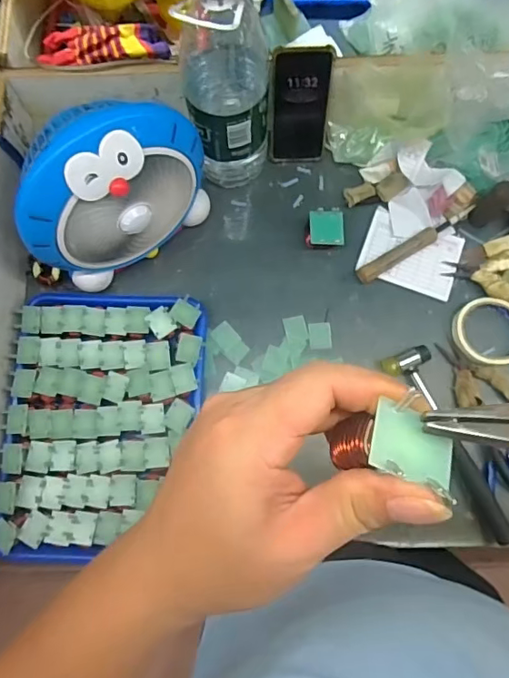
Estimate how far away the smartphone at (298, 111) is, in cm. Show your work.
Edge pixels: (303, 47), (300, 162)
Actual span across the line of sight ≈ 16.0 cm
Span in pixels = sqrt((303 - 300)^2 + (162 - 47)^2) = 115 px
Focal length ≈ 520 px
Distance from the camera = focal length * actual span / span in pixels = 520 * 16.0 / 115 = 72.3 cm
